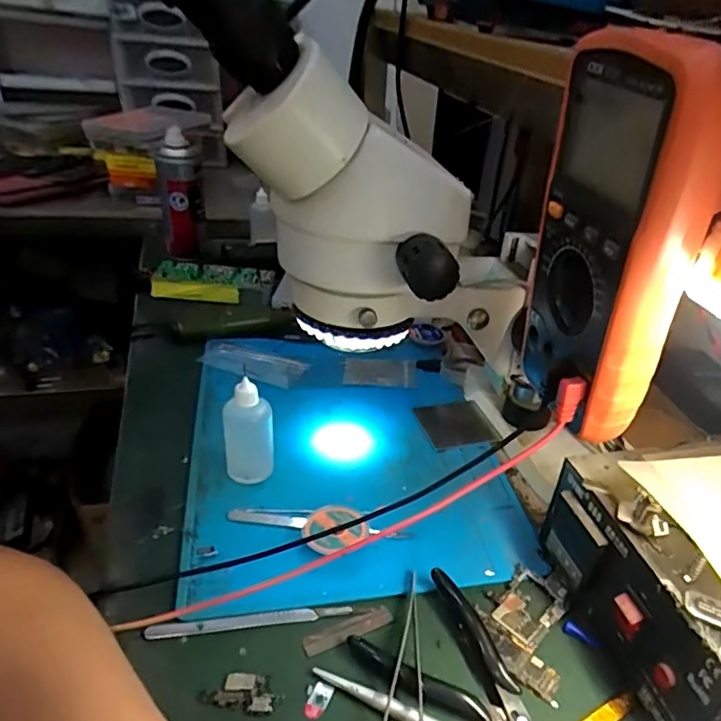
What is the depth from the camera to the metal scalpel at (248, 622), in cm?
35.3
